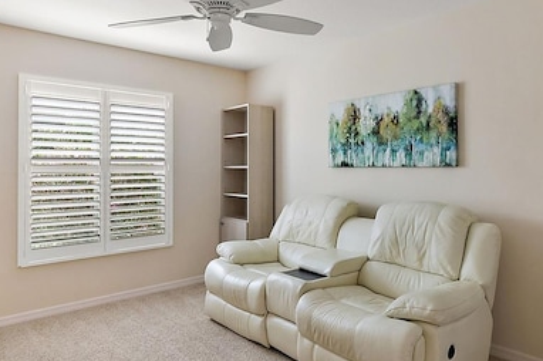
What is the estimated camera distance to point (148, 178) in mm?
4357

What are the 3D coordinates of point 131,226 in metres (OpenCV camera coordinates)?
(-1.42, 0.46, 4.26)

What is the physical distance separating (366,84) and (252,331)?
2.32 meters

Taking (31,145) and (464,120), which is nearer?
(464,120)

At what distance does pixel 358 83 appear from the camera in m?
3.81

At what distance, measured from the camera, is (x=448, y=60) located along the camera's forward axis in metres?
3.15

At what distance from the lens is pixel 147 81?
4.34 m

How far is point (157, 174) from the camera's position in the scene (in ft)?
14.5

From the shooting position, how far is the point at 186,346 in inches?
124

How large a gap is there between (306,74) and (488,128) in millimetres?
1993

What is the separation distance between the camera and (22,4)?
3042mm

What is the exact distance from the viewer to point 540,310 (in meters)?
2.74

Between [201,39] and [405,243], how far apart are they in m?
2.55

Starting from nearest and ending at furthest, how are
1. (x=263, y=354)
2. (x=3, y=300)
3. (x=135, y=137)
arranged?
(x=263, y=354) < (x=3, y=300) < (x=135, y=137)

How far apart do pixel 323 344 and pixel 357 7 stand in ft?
7.79

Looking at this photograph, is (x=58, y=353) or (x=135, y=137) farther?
(x=135, y=137)

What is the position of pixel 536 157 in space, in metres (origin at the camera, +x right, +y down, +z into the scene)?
(1.76, -0.16, 2.72)

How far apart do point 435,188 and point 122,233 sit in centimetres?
297

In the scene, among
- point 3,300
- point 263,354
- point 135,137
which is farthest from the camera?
point 135,137

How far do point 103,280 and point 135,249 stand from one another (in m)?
0.41

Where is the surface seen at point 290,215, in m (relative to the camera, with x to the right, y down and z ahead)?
(0.19, 0.33, 3.97)

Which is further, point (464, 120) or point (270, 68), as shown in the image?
point (270, 68)

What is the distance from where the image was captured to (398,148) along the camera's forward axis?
3466 mm
